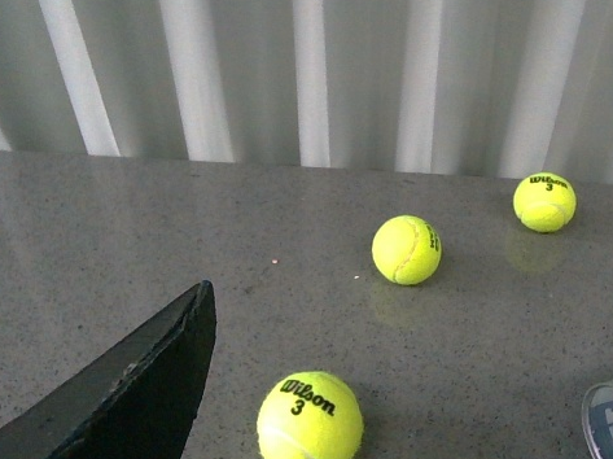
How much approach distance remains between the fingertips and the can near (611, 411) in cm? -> Around 14.4cm.
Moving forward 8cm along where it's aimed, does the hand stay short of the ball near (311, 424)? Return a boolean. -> True
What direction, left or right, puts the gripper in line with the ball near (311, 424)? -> Left.
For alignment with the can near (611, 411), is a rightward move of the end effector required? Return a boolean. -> True
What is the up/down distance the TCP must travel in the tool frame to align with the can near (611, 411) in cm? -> 22.3cm down.
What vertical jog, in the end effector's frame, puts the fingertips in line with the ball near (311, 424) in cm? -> 20.4cm down.
